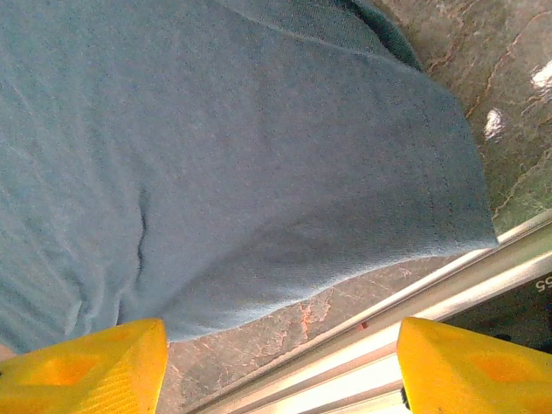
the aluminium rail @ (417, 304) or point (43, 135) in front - The aluminium rail @ (417, 304).
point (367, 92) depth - 13.1 cm.
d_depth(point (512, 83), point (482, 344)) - 3.9 cm.
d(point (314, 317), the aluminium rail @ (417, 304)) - 6.6 cm.
